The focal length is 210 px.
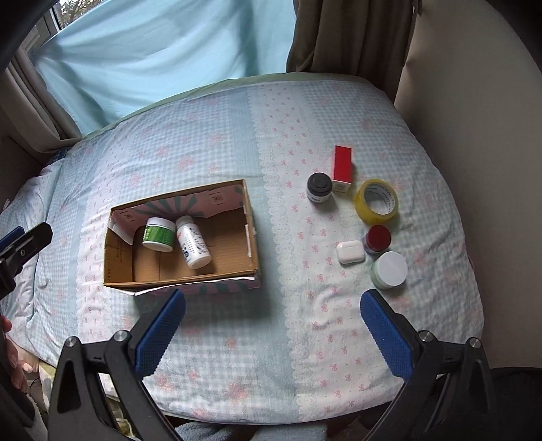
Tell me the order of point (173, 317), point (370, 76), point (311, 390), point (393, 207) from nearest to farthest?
point (173, 317) → point (311, 390) → point (393, 207) → point (370, 76)

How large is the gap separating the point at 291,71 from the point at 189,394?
1.113 metres

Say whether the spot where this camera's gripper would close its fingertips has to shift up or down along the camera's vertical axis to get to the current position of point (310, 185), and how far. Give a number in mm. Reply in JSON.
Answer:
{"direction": "up", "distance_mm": 131}

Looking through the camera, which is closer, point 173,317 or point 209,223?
point 173,317

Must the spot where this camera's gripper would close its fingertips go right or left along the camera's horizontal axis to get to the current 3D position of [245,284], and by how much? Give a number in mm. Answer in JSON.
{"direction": "left", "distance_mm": 44}

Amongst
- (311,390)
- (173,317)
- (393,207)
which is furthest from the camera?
(393,207)

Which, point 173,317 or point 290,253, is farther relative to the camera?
point 290,253

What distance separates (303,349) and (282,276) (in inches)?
5.73

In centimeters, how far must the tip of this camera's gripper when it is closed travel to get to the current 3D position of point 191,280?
21.5

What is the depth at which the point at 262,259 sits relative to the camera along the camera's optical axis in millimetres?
407

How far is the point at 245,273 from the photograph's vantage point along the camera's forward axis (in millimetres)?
306

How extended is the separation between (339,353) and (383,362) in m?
0.099

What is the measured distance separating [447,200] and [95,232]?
39.53 inches

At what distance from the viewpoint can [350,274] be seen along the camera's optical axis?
0.380 meters

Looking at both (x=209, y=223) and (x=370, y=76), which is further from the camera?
(x=370, y=76)

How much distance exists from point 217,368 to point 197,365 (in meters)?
0.041

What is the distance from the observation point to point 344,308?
1.168 ft

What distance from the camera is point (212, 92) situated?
0.601 meters

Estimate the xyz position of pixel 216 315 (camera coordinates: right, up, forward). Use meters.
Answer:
(-0.104, -0.160, 0.369)

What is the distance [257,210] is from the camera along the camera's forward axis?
0.444 meters

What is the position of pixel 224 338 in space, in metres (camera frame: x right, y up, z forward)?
(-0.088, -0.199, 0.350)

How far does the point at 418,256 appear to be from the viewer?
0.371 m

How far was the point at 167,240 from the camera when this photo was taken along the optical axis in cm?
38.0

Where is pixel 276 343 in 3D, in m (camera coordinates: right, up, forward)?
(0.011, -0.202, 0.341)

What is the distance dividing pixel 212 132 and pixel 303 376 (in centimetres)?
63.2

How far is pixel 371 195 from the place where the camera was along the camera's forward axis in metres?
0.436

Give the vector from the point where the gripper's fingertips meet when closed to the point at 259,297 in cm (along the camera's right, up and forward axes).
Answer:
(-2.2, -8.5, 24.9)
